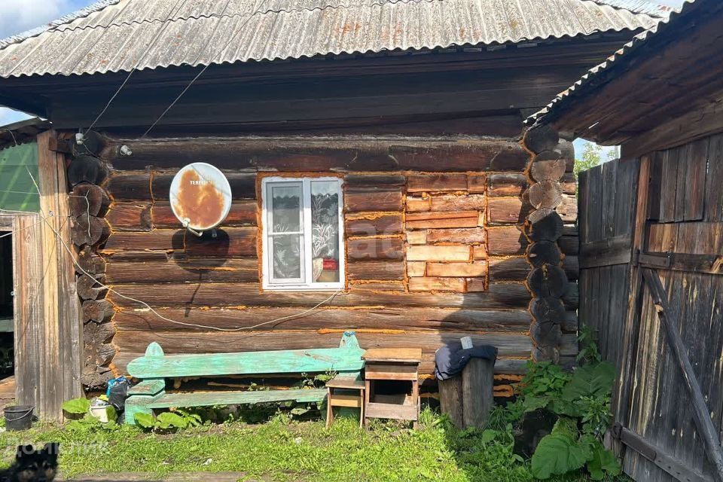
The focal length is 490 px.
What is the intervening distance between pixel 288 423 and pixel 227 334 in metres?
1.30

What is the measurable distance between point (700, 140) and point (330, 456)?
395cm

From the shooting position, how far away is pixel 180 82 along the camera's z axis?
18.5ft

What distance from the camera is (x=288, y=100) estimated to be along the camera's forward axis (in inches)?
223

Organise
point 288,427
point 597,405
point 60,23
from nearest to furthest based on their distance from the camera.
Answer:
1. point 597,405
2. point 288,427
3. point 60,23

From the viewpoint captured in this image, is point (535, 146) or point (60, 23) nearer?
point (535, 146)

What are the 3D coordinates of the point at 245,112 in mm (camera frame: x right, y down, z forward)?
(-1350, -1500, 5727)

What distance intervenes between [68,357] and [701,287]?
6451 mm

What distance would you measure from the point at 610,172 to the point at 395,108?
2.44 meters

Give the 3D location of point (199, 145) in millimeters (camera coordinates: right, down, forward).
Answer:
(-1930, -1138, 5859)

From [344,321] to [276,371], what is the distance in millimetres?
960

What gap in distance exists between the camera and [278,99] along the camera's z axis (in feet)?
18.7

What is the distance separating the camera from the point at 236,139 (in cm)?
582

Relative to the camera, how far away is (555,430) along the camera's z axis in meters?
4.28

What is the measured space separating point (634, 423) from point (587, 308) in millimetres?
1984

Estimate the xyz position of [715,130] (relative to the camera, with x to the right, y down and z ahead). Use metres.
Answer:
(2.30, -0.72, 3.19)

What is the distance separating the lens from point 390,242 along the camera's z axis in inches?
223

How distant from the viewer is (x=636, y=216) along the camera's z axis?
13.7 ft

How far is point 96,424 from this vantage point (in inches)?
217

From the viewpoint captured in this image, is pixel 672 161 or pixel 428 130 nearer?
pixel 672 161

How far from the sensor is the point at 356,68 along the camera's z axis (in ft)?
17.5

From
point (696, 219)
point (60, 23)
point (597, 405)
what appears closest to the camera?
point (696, 219)

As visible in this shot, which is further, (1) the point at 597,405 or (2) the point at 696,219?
(1) the point at 597,405
